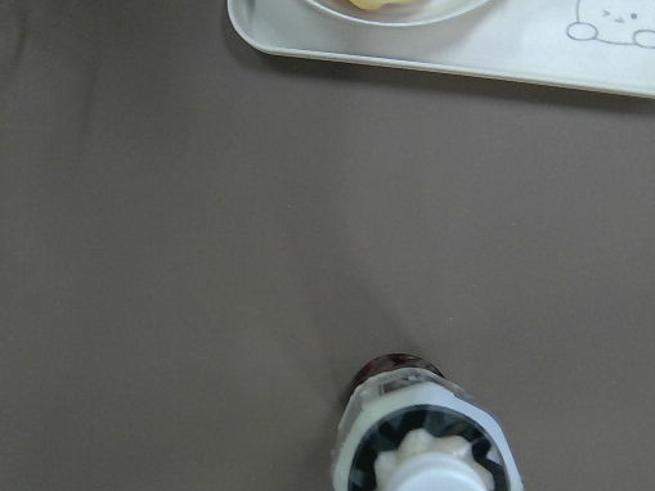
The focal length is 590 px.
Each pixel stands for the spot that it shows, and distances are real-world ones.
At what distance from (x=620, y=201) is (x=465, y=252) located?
3.98 inches

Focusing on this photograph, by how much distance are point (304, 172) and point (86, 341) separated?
0.175 meters

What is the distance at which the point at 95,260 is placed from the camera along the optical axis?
383 millimetres

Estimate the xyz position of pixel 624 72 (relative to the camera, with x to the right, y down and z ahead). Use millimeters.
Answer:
(187, -109, 376)

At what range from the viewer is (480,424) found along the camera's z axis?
0.628 feet

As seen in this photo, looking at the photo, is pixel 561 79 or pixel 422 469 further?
pixel 561 79

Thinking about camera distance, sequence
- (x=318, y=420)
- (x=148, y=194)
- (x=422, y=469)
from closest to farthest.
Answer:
(x=422, y=469) → (x=318, y=420) → (x=148, y=194)

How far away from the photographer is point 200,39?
1.305ft

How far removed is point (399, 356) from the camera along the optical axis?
35.8cm

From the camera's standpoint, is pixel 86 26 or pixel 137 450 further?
pixel 86 26

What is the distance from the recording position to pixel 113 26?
403 mm

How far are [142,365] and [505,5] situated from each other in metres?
0.326

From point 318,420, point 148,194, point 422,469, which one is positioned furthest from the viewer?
point 148,194

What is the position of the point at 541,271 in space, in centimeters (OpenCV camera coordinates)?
(13.2, 1.6, 36.6)

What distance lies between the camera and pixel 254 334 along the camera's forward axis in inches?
14.61

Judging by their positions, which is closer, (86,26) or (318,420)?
(318,420)

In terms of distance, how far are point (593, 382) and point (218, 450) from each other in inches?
9.14

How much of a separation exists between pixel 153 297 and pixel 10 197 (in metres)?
0.117

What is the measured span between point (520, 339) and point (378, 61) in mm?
195

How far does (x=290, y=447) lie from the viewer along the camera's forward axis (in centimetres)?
36.1

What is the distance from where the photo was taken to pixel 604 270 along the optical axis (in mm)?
363

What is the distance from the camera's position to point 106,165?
391 millimetres

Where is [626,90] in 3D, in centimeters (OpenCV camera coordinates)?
(18.4, -9.5, 36.8)
